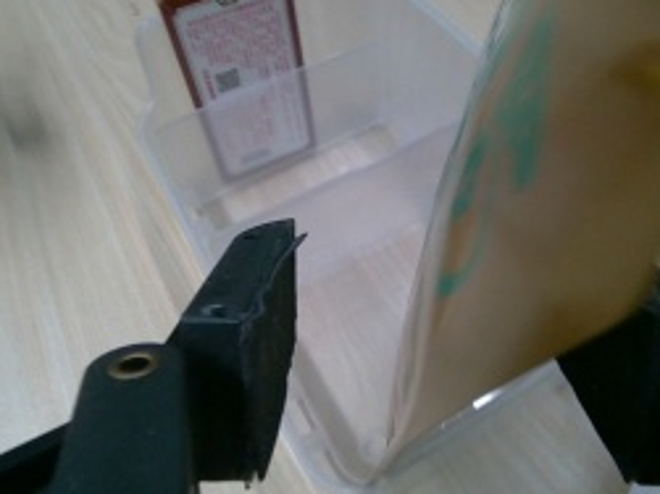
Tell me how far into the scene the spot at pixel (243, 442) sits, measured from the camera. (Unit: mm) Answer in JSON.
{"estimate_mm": 77}

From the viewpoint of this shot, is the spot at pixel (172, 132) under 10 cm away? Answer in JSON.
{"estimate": false}

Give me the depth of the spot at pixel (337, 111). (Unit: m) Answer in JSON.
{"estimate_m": 0.325}

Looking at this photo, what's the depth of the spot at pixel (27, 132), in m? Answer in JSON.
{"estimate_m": 0.378}

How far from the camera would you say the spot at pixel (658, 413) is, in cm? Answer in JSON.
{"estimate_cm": 7.1}

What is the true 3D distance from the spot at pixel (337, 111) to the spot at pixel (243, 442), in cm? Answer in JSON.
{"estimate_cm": 26.9}

